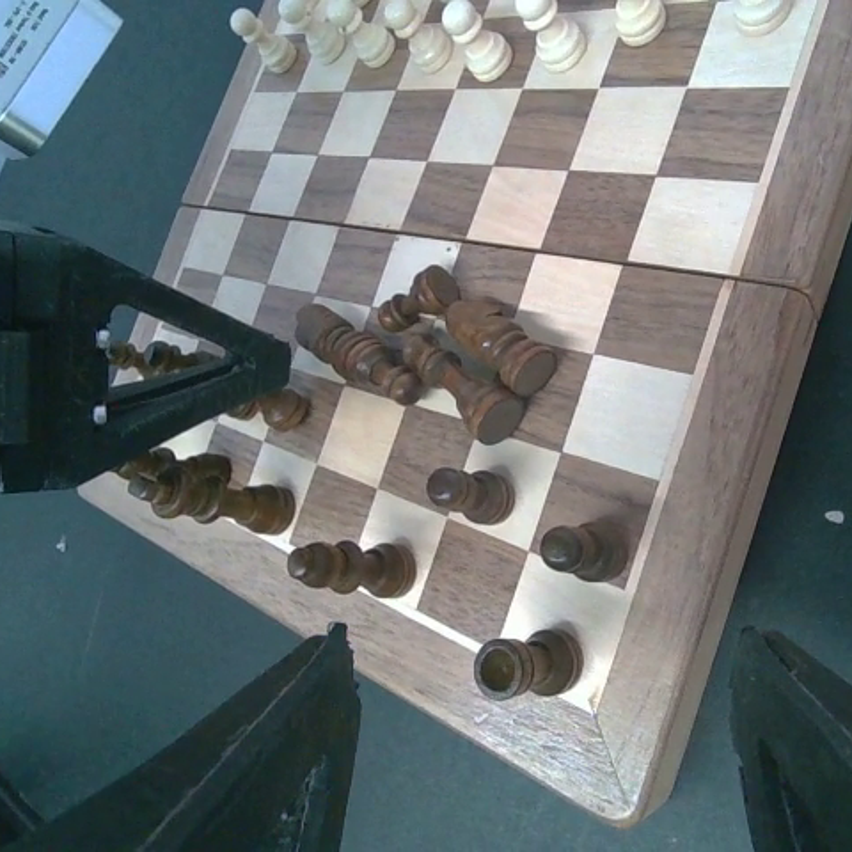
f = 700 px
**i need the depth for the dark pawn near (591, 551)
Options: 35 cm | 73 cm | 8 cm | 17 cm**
17 cm

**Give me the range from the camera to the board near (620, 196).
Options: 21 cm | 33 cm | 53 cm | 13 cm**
21 cm

